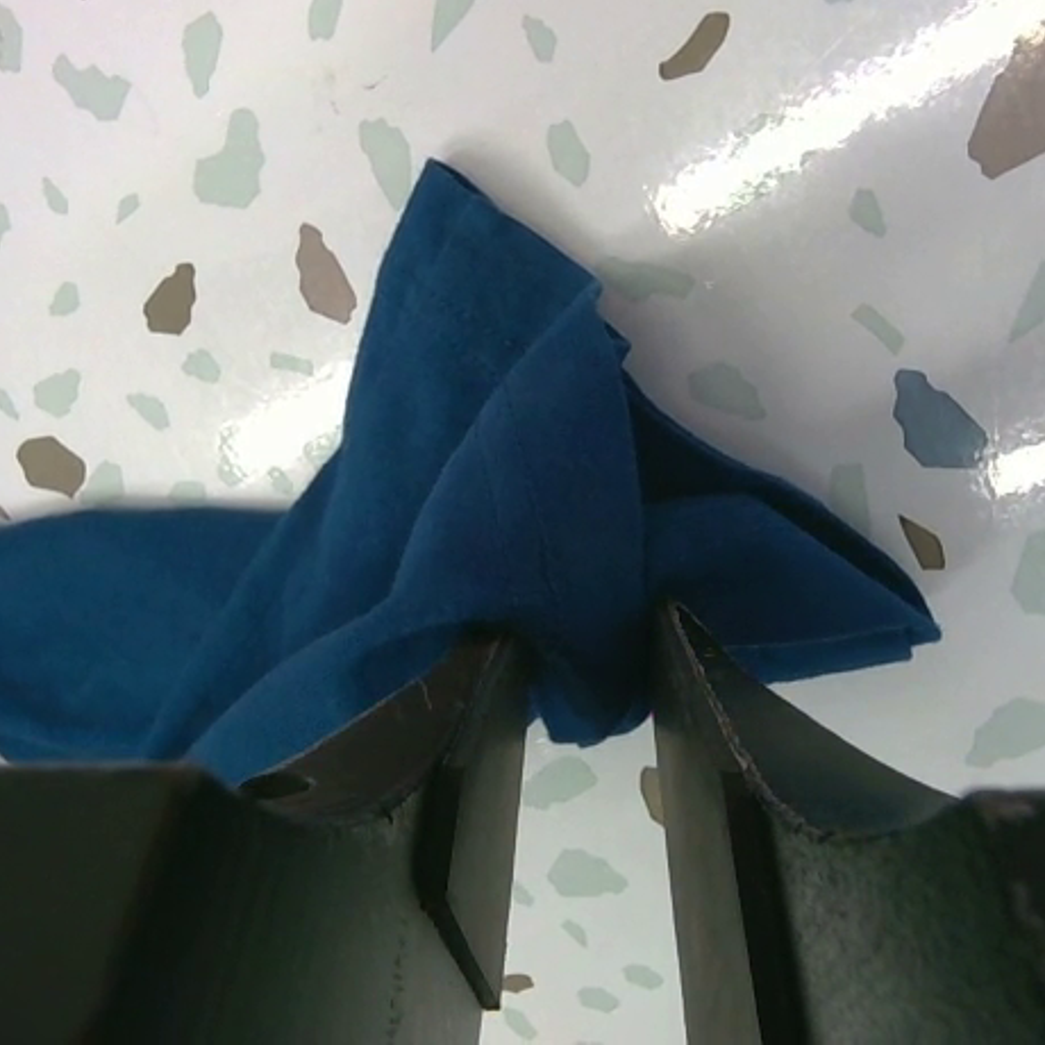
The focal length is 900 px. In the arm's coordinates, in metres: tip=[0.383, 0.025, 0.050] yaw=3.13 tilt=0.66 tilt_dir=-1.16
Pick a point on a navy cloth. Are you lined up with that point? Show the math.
Navy cloth: pixel (503, 487)
Going straight down, the gripper lands at: (587, 621)
Gap right in the image ≈ -0.016 m
Gap up in the image ≈ 0.022 m
Image right, in the arm's axes = (cos(yaw), sin(yaw)) = (cos(3.13), sin(3.13)) = (-1.000, 0.012)
Image up, in the arm's axes = (-sin(yaw), cos(yaw)) = (-0.012, -1.000)
Move = gap right × image right + gap up × image up = -0.016 × (-1.000, 0.012) + 0.022 × (-0.012, -1.000) = (0.016, -0.022) m
New position = tip + move = (0.383, 0.025) + (0.016, -0.022) = (0.399, 0.003) m
Distance to move = √(0.016² + (-0.022)²) = 0.027 m
Lined up (within 0.02 m)? 0.027 ≥ 0.02, so no
